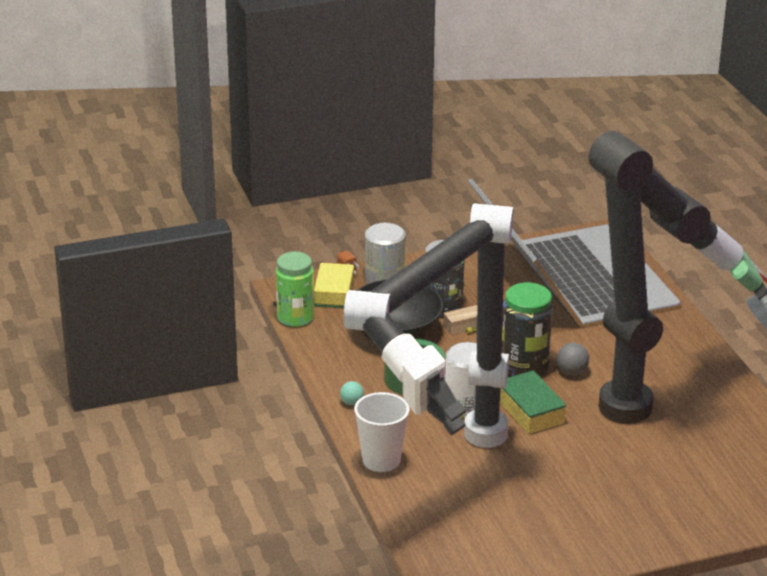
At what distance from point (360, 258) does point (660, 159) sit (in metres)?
1.100

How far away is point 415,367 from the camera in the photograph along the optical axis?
259.3 cm

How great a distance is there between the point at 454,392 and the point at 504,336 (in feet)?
0.519

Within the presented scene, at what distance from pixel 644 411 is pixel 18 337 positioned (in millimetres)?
2335

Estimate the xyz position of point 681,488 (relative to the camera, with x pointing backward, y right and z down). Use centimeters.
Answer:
(-301.0, 47.5, 31.9)

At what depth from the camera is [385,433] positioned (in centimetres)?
298.6

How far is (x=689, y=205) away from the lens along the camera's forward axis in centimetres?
304.6

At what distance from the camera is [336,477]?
4.515m

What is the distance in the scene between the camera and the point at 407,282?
8.919ft

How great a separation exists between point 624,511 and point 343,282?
756 mm

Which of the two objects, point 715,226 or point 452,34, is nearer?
point 715,226

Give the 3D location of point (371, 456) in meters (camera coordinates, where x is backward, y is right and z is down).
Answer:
(-3.023, -0.019, 0.270)

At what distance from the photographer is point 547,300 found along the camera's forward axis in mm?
3190

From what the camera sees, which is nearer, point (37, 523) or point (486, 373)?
point (486, 373)

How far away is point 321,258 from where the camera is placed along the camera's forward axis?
5.354 m

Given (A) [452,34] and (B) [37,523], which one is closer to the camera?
(B) [37,523]

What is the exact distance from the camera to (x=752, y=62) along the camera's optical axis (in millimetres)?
6129
